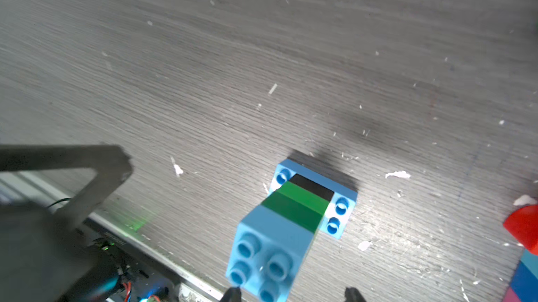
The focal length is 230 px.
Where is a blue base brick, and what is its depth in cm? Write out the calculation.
Position in the image: (272, 244)
Opposite edges: (233, 242), (298, 271)
Span in pixels = sqrt((298 - 233)^2 + (271 - 242)^2) = 71 px
Actual span: about 3.1 cm
Distance from the camera = focal length * actual span / span in pixels = 230 * 3.1 / 71 = 10.0 cm
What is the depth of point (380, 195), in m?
0.17
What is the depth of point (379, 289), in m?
0.19
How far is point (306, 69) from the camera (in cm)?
17.2
